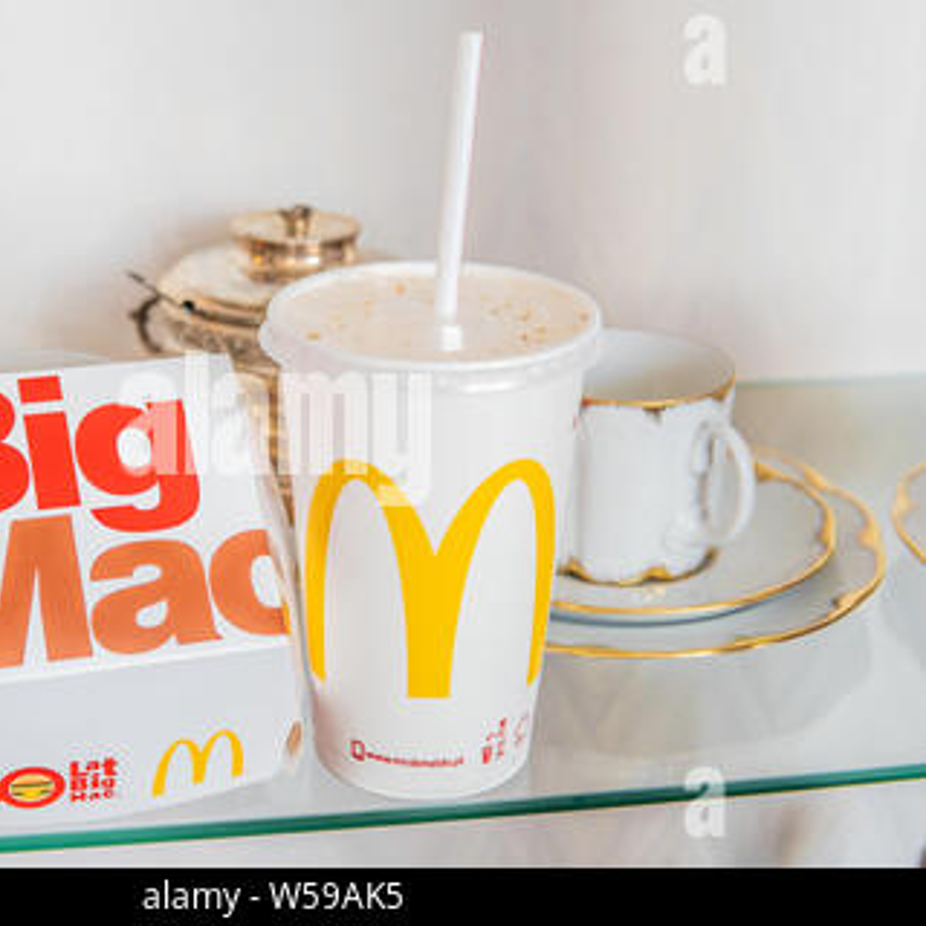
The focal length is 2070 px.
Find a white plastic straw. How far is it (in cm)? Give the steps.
Position in the image: (455, 189)
Edge pixels: (444, 348), (470, 33)
Size in the image = sqrt((470 - 444)**2 + (348 - 33)**2) = 316 px
Physical size ~ 8.5 cm
Distance = focal length * physical size / size in the image = 2070 * 8.5 / 316 = 55.7 cm
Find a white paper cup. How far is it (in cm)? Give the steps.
Position in the image: (429, 542)
Edge pixels: (418, 797), (429, 264)
Size in the image = sqrt((429 - 418)**2 + (797 - 264)**2) = 533 px
Physical size ~ 14.6 cm
Distance = focal length * physical size / size in the image = 2070 * 14.6 / 533 = 56.7 cm
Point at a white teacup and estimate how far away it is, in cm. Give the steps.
Position in the image: (655, 461)
Edge pixels: (640, 580), (672, 337)
Size in the image = sqrt((672 - 640)**2 + (580 - 337)**2) = 245 px
Physical size ~ 8.0 cm
Distance = focal length * physical size / size in the image = 2070 * 8.0 / 245 = 67.6 cm
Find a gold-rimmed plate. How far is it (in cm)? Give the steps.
Position in the image: (765, 614)
Edge pixels: (554, 652), (881, 542)
Size in the image = sqrt((881 - 554)**2 + (652 - 542)**2) = 345 px
Physical size ~ 11.1 cm
Distance = focal length * physical size / size in the image = 2070 * 11.1 / 345 = 66.6 cm
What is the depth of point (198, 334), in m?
0.706
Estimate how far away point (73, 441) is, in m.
0.594
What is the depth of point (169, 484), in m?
0.591
